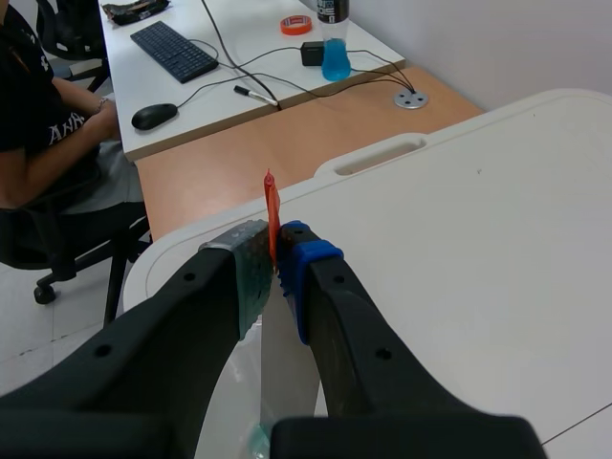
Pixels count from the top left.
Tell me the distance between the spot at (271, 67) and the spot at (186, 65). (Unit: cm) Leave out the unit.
22.1
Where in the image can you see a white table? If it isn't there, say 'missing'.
(459, 238)
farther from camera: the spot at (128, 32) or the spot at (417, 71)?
spot at (128, 32)
